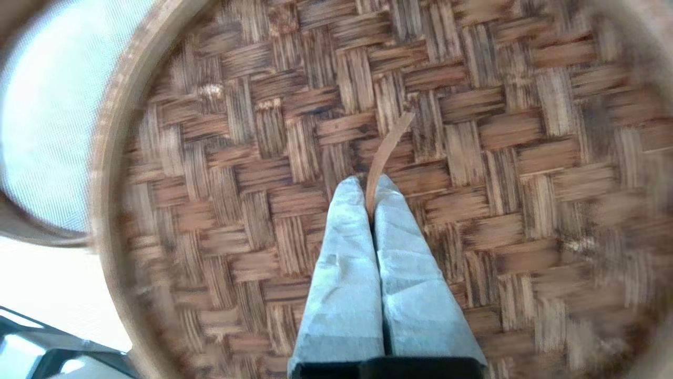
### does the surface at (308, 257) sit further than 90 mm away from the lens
yes

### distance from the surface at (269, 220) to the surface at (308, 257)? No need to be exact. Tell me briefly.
distance from the surface at (269, 220) to the surface at (308, 257) is roughly 27 mm

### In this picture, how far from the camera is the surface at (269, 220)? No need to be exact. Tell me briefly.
In this image, the depth of the surface at (269, 220) is roughly 175 mm.

